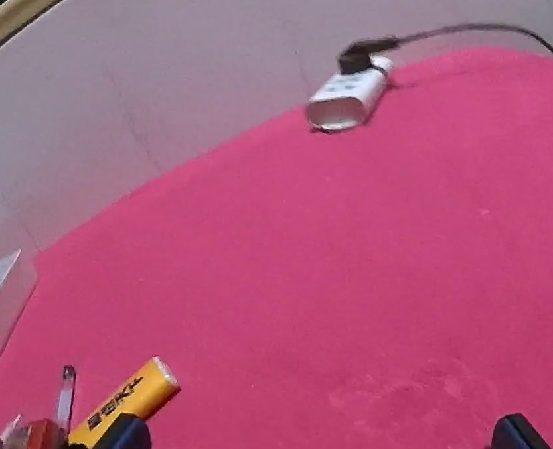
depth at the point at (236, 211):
30.3 cm.
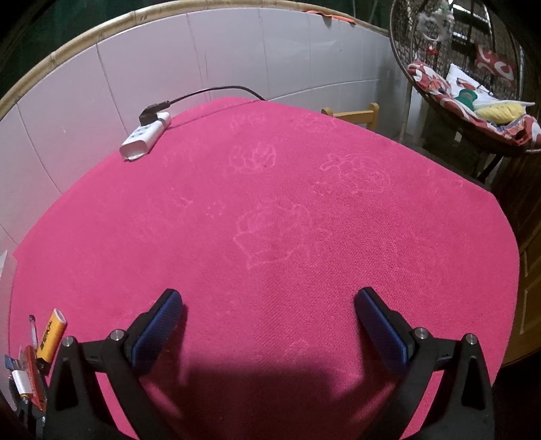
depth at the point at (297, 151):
20.8 cm.
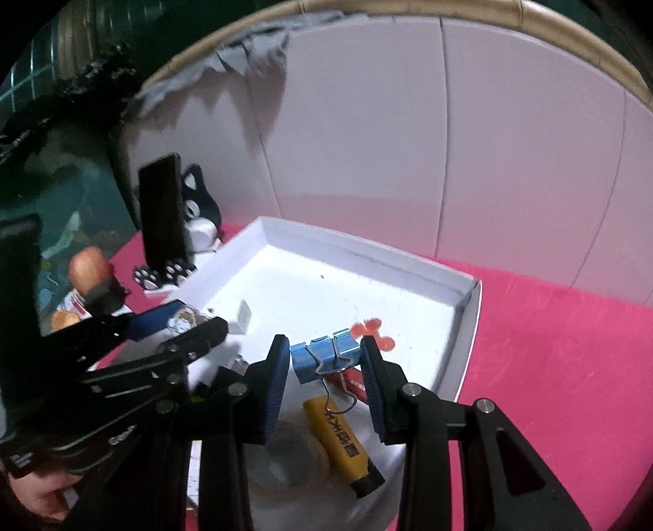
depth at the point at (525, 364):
15.1 cm.
